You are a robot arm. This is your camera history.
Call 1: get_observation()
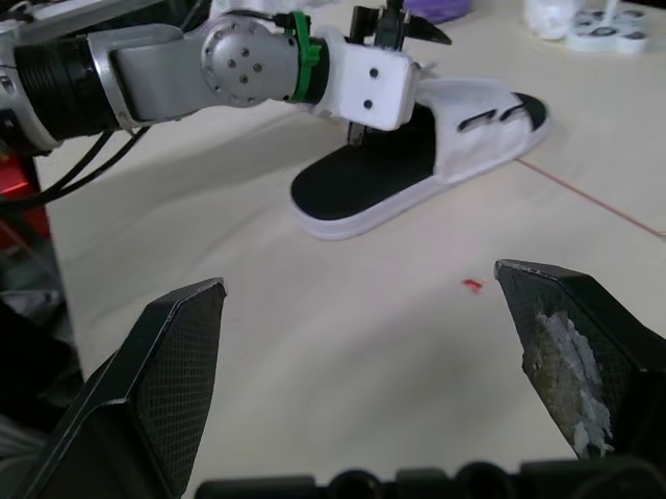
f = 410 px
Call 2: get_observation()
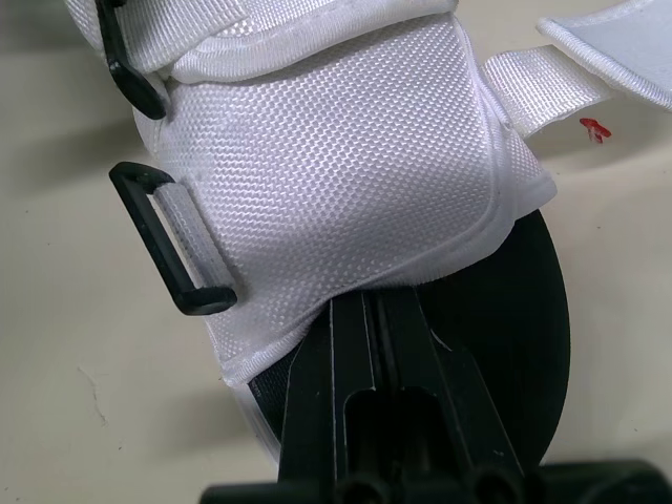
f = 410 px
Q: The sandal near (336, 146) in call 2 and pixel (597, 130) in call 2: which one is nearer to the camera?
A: The sandal near (336, 146) in call 2 is nearer.
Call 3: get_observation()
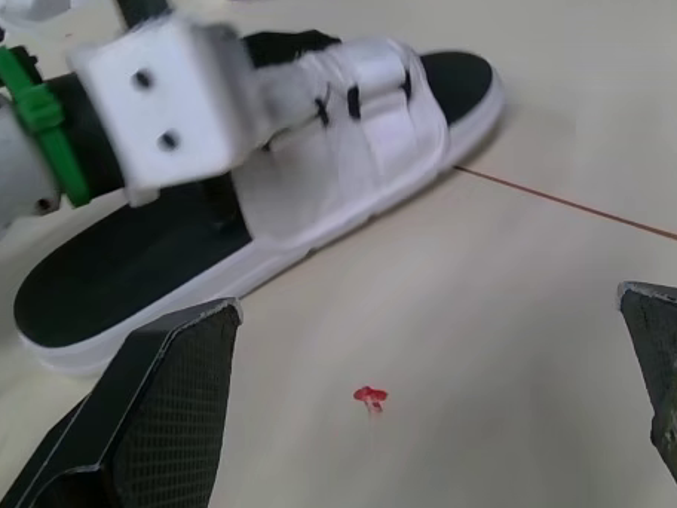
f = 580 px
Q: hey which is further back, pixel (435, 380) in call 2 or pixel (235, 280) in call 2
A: pixel (235, 280) in call 2
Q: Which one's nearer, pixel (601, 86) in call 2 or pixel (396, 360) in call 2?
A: Pixel (396, 360) in call 2 sits closer.
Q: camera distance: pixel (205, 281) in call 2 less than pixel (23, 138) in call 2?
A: yes
